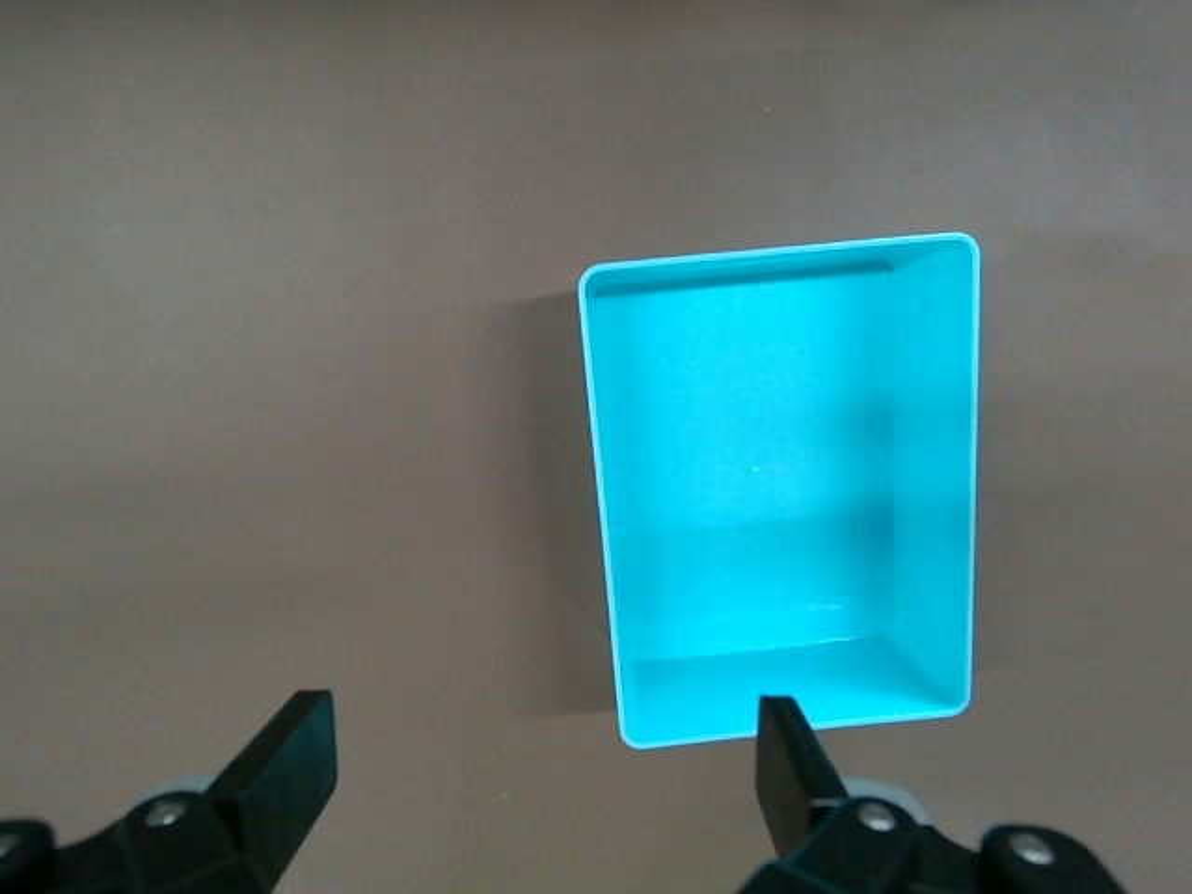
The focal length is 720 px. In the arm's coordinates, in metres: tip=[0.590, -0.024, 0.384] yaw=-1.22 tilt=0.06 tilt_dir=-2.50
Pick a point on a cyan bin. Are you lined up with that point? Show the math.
Cyan bin: at (602, 485)
Where the gripper would land: (571, 439)
Error right in the image ≈ 0.020 m
Error up in the image ≈ -0.017 m
Image right, in the arm's axes = (cos(yaw), sin(yaw)) = (cos(-1.22), sin(-1.22)) = (0.344, -0.939)
Image up, in the arm's axes = (-sin(yaw), cos(yaw)) = (0.939, 0.344)
Move = error right · image right + error up · image up = 0.020 · (0.344, -0.939) + (-0.017) · (0.939, 0.344) = (-0.009, -0.025) m
Target = tip + move = (0.590, -0.024) + (-0.009, -0.025) = (0.581, -0.049) m
Length of the move = √((-0.009)² + (-0.025)²) = 0.027 m
Lined up (within 0.02 m)? 0.027 ≥ 0.02, so no
